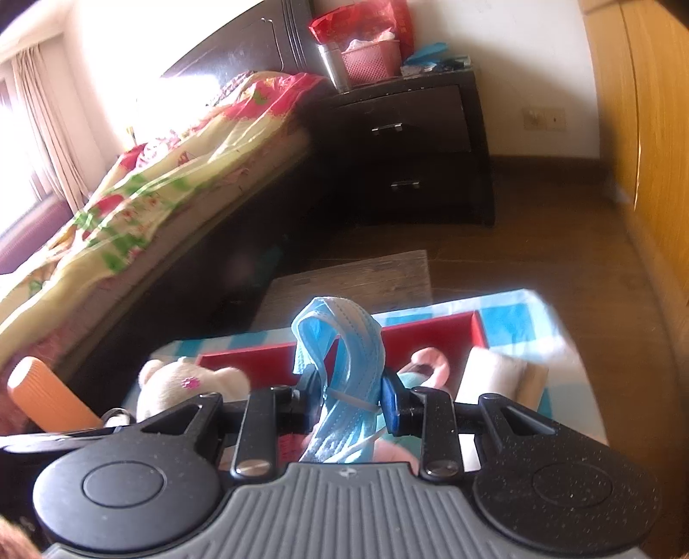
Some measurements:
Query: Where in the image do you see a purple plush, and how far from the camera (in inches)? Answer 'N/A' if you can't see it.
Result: N/A
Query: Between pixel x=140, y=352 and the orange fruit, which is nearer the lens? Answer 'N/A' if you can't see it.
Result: N/A
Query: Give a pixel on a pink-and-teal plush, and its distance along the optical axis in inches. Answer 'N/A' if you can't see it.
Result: x=441, y=369, 8.1 inches
